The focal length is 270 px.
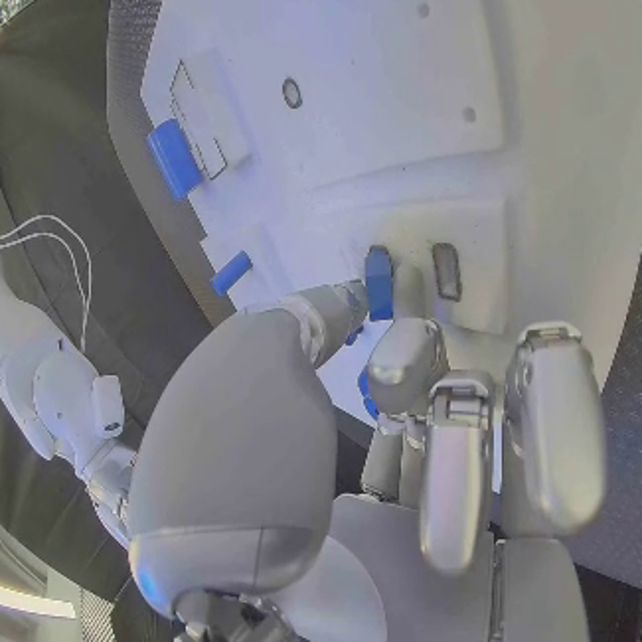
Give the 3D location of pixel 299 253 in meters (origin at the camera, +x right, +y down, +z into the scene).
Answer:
(-0.016, -0.039, 0.197)

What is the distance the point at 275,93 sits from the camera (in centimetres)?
12.1

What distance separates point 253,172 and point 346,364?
0.16 m

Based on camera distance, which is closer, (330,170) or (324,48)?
(324,48)

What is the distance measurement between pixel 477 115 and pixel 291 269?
0.551 feet

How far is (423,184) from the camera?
10.2cm

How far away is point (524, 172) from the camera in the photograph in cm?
7.0

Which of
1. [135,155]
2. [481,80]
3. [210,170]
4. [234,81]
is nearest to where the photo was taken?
[481,80]

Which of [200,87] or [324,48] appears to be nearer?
[324,48]

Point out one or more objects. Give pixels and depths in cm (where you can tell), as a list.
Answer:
- small blue peg (378, 283): 11.9 cm
- board (467, 30)

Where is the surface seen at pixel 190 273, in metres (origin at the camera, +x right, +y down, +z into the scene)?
(-0.265, -0.079, 0.516)

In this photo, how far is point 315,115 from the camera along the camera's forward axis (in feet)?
0.37

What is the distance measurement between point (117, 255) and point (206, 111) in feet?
3.37

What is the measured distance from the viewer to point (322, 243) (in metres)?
0.17

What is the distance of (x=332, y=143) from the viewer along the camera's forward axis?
0.376 feet

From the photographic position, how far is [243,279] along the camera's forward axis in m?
0.28

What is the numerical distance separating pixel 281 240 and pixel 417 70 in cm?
14.6

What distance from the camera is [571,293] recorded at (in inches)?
2.95
